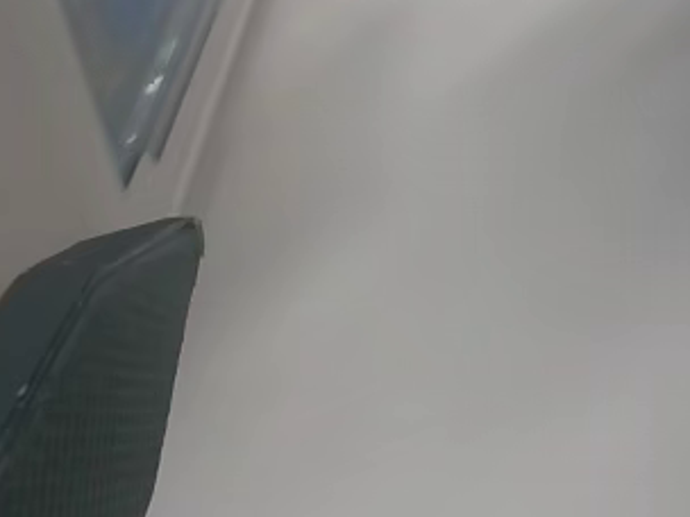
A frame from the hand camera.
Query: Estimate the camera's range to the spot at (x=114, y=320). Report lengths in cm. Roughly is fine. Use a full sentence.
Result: Along the camera's viewing axis, the spot at (x=114, y=320) is 8 cm out.
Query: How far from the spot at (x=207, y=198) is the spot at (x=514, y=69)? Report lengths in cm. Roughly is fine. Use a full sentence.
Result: The distance of the spot at (x=514, y=69) from the spot at (x=207, y=198) is about 13 cm.
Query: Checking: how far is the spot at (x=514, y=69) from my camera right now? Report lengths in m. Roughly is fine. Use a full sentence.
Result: The spot at (x=514, y=69) sits 0.34 m from the camera.
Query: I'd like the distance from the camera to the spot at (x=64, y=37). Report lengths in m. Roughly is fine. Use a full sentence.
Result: The range from the camera to the spot at (x=64, y=37) is 0.18 m.
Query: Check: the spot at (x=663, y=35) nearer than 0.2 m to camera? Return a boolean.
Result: false
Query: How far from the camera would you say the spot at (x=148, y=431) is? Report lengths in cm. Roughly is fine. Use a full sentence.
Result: From the lens, the spot at (x=148, y=431) is about 9 cm away.
